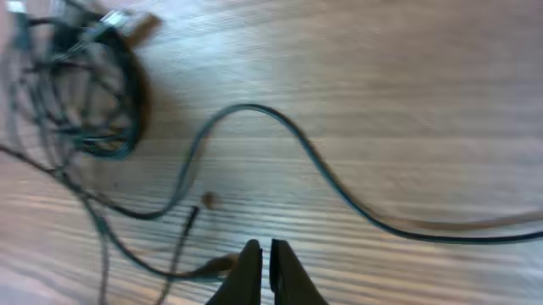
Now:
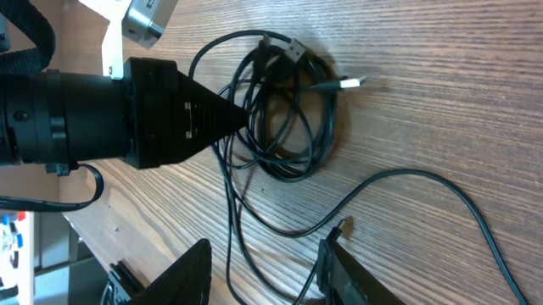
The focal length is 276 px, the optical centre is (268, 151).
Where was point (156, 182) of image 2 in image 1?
[10, 224]
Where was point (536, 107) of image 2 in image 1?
[293, 15]
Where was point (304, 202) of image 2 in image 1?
[155, 180]
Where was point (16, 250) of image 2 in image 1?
out of view
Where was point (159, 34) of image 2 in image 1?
moved
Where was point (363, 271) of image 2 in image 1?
on the gripper
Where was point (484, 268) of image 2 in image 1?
[308, 176]
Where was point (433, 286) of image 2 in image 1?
[281, 211]
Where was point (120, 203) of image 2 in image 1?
out of view
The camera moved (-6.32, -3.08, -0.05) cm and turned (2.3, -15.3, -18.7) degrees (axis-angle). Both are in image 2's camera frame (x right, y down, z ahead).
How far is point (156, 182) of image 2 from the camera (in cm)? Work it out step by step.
Match in image 1: (10, 224)
Lens distortion: small
Corrected for the turn = (10, 224) rotated by (-2.3, 15.3, 18.7) degrees = (112, 160)
Disparity in x = 112 - 156 = -44 px
Pixels from centre = 112 - 268 = -156 px
Depth = (focal length * move right - pixels from centre * move ahead) / disparity = (276 * (-6.32) - (-156) * (-0.05)) / (-44) = (-1744.32 - 7.8) / (-44) = -1752.12 / (-44) = 39.8 cm
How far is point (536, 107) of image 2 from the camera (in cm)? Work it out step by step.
Match in image 1: (293, 15)
Lens distortion: small
Corrected for the turn = (293, 15) rotated by (-2.3, 15.3, 18.7) degrees = (413, 46)
Disparity in x = 413 - 536 = -123 px
Pixels from centre = 413 - 268 = 145 px
Depth = (focal length * move right - pixels from centre * move ahead) / disparity = (276 * (-6.32) - 145 * (-0.05)) / (-123) = (-1744.32 - (-7.25)) / (-123) = -1737.07 / (-123) = 14.1 cm
